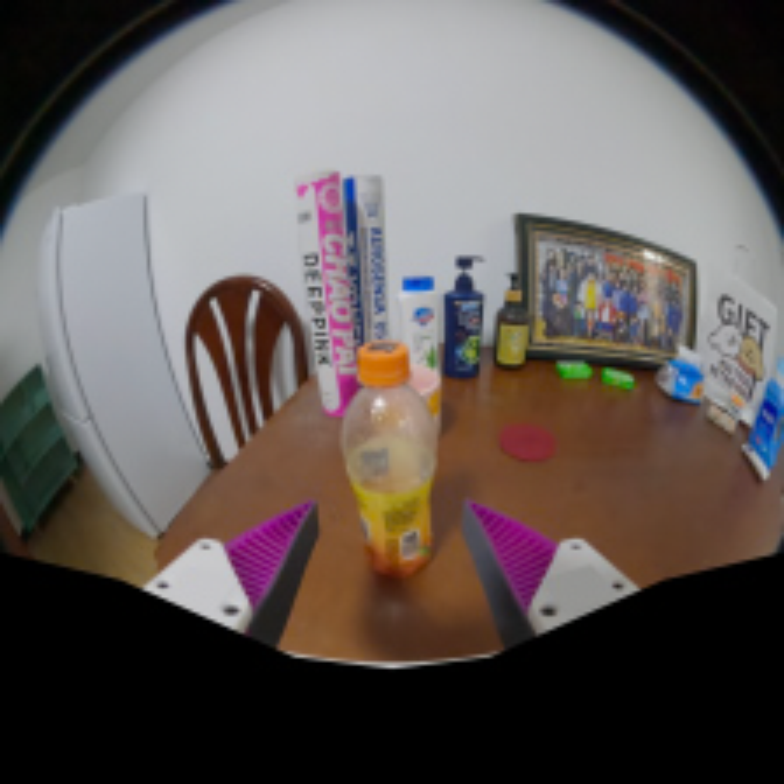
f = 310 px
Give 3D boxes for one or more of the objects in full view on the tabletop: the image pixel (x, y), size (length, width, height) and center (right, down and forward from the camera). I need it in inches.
plastic bottle with orange cap: [390, 435], [2.2, 1.3, 8.3], [0.1, 3.0, 8.3] in

